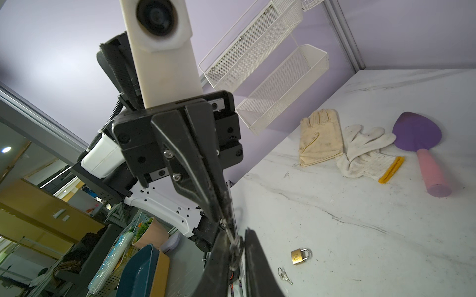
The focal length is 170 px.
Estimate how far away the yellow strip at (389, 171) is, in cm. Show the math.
Real size ~ 6.8 cm
Opposite edges: (381, 183), (402, 157)
Size in the image = sqrt((402 - 381)**2 + (183 - 157)**2) = 33 px
Depth = focal length * real size / size in the image = 170 * 6.8 / 33 = 35.0 cm
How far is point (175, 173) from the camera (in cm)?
13.3
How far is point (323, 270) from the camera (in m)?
0.326
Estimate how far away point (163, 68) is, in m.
0.124
